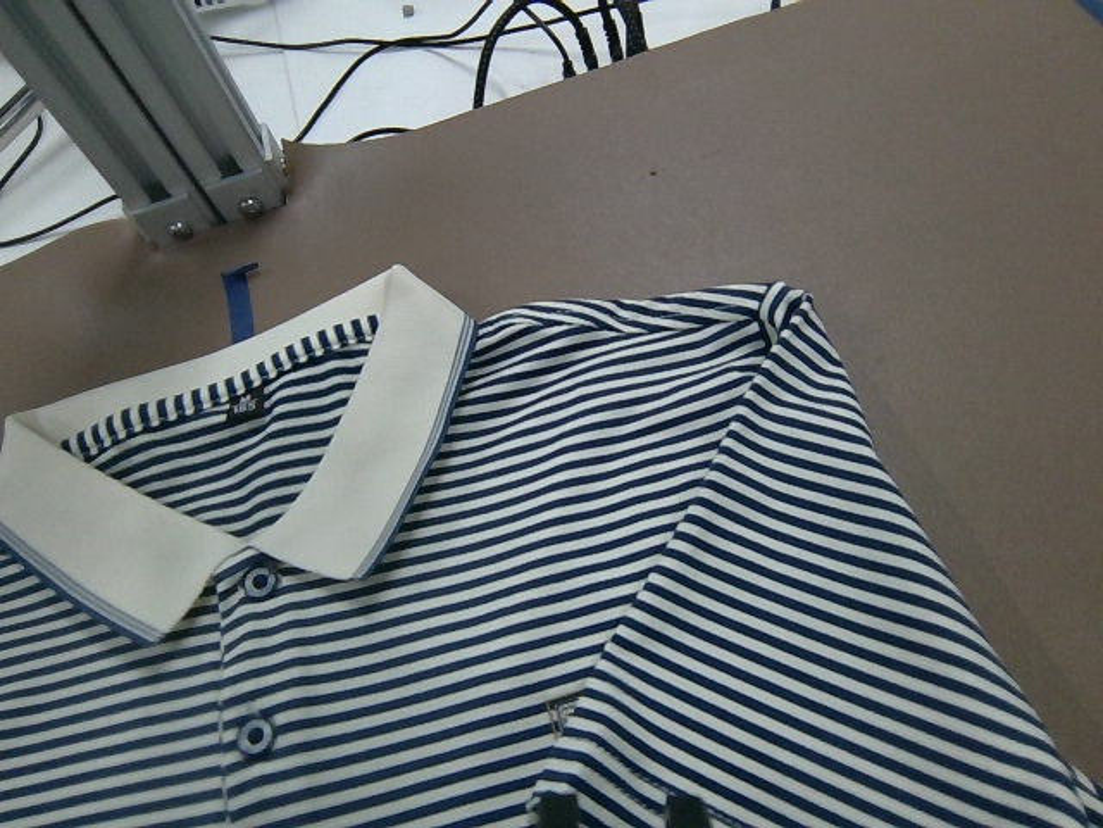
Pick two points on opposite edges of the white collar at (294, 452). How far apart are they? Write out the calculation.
True span ≈ 16.5 cm
Endpoints: (22, 559), (456, 390)
Span in pixels = √((456 - 22)² + (559 - 390)²) = 466 px
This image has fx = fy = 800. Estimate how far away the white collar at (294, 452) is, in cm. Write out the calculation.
Distance from the camera = focal length × true span / span in pixels = 800 × 16.5 / 466 = 28.3 cm
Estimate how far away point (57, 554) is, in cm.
28.2
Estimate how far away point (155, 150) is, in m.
0.322
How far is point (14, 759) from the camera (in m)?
0.252
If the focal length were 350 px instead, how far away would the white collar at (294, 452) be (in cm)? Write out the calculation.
Distance from the camera = focal length × true span / span in pixels = 350 × 16.5 / 466 = 12.4 cm
